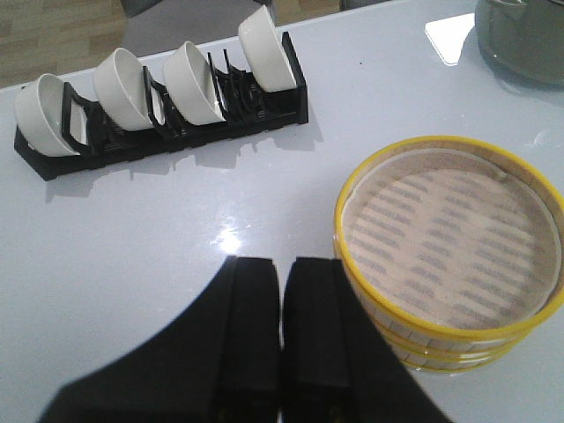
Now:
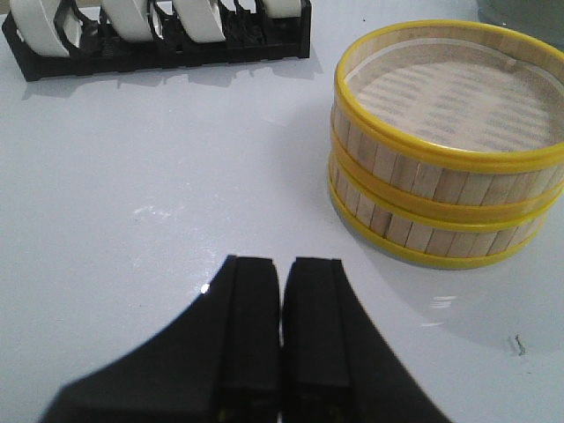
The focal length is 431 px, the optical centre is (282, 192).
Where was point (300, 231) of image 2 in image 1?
hidden
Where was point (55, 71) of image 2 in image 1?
[69, 168]
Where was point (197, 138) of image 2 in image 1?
[212, 237]
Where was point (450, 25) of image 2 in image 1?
[442, 138]
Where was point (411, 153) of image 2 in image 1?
[406, 324]
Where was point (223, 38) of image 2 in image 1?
[223, 118]
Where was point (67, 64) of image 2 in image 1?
[78, 161]
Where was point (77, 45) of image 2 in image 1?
[84, 142]
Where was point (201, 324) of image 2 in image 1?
on the gripper
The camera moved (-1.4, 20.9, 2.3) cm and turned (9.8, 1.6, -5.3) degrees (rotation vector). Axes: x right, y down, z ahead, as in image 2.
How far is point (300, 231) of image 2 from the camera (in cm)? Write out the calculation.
Match in image 1: hidden, so can't triangulate
Estimated depth ≈ 42.5 cm
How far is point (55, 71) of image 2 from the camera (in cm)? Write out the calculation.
Match in image 1: (69, 168)
Lens distortion: small
Without the rotation = (69, 168) rotated by (-9.8, -1.6, 5.3) degrees = (53, 222)
Disparity in y = 222 - 71 = 151 px
Pixels from centre = 222 - 192 = 30 px
Depth = (focal length · move down - pixels from centre · move ahead) / disparity = (431 · 20.9 - 30 · 2.3) / 151 = (9007.9 - 69) / 151 = 8938.9 / 151 = 59.2 cm
